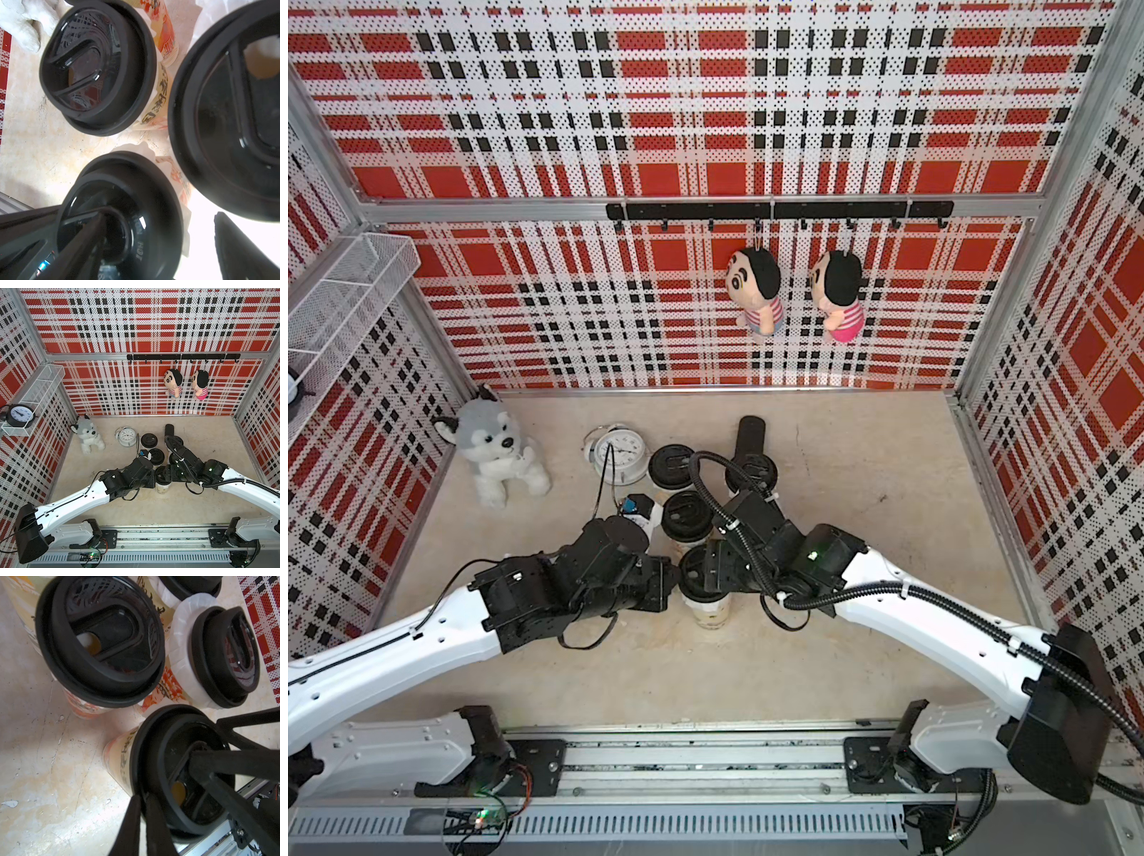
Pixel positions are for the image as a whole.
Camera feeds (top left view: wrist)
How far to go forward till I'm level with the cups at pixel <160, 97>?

71 mm from the fingertips.

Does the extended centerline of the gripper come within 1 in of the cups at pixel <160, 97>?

nope

